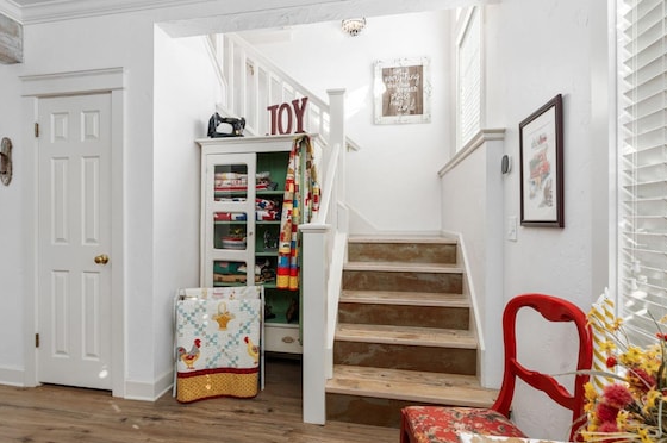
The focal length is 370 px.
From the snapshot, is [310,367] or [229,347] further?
[229,347]

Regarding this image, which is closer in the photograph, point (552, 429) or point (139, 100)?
point (552, 429)

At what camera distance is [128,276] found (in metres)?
2.47

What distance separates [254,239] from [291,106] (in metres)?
1.25

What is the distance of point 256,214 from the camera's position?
3057 millimetres

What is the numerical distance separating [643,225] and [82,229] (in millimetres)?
3025

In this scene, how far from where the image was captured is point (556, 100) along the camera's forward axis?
144 cm

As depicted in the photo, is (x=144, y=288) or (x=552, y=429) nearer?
(x=552, y=429)

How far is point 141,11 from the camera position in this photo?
2.47 m

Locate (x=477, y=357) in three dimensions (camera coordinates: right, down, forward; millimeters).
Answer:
(888, 847, 2304)

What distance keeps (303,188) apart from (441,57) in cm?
229

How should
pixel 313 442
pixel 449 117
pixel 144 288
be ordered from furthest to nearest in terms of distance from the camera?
pixel 449 117, pixel 144 288, pixel 313 442

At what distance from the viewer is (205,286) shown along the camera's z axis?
3044 millimetres

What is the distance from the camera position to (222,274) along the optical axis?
3071 millimetres

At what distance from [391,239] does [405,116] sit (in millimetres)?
1565

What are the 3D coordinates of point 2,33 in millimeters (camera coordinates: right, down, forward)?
(-2281, -1293, 2473)

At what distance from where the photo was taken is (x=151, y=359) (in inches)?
96.0

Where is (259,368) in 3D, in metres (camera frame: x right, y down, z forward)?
(-0.55, 1.08, 2.68)

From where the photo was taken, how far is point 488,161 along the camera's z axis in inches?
86.9

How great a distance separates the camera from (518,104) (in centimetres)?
195

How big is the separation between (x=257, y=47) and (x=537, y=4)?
3.31 meters

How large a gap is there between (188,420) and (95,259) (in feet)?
4.14

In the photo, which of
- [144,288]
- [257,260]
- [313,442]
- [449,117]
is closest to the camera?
[313,442]
